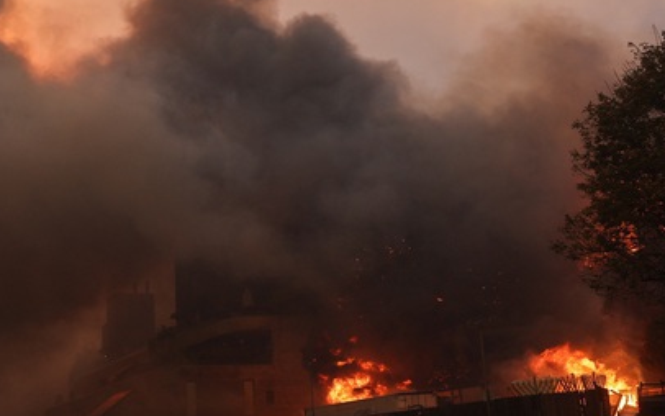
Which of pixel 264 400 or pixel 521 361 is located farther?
pixel 264 400

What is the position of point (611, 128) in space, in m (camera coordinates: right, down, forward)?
(8.33, -2.37, 29.18)

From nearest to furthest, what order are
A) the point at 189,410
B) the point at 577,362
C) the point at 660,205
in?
1. the point at 660,205
2. the point at 577,362
3. the point at 189,410

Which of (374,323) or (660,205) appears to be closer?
(660,205)

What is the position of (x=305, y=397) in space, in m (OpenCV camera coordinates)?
(-1.95, 13.55, 69.27)

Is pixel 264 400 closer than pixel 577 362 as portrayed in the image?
No

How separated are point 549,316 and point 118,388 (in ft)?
104

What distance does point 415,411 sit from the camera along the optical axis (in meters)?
47.2

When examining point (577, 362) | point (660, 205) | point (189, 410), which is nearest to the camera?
point (660, 205)

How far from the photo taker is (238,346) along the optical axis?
244 ft

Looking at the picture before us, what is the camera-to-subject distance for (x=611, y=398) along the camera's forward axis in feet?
143

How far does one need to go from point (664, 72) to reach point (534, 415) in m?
18.0

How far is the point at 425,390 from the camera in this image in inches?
2331

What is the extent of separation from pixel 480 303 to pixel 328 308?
13.0 m

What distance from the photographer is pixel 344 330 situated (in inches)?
2631

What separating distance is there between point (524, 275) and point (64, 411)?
3973cm

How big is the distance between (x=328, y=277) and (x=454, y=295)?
32.4 feet

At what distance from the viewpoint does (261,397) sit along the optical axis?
224 feet

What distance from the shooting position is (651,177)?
1131 inches

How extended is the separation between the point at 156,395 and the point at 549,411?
3161cm

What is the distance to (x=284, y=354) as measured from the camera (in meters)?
70.5

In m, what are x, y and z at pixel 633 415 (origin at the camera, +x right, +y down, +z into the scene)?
(13.07, 9.02, 42.60)

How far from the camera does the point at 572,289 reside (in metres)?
58.9
